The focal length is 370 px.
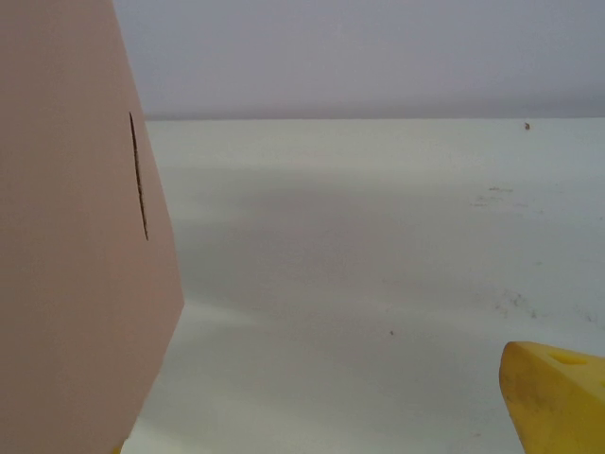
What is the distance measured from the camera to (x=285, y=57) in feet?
1.591

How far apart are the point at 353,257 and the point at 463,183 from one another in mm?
149

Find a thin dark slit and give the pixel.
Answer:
(138,180)

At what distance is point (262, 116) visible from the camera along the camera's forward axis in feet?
1.903

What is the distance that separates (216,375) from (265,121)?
404 millimetres

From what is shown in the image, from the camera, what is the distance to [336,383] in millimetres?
274

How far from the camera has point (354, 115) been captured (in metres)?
0.515

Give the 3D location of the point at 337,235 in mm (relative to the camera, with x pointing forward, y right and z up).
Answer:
(382, 34, -9)

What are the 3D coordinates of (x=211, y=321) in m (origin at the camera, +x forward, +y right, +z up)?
(0.339, -0.086, -0.087)

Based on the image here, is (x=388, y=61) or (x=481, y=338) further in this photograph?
(x=388, y=61)

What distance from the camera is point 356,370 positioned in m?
0.277

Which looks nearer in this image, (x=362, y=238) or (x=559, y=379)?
(x=559, y=379)

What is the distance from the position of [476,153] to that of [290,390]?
0.327m

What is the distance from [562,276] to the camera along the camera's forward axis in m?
0.292

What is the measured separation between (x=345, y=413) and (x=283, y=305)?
0.355ft

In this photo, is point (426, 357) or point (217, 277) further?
point (217, 277)

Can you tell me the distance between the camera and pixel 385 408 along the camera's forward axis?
0.832 feet

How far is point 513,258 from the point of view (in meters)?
0.314
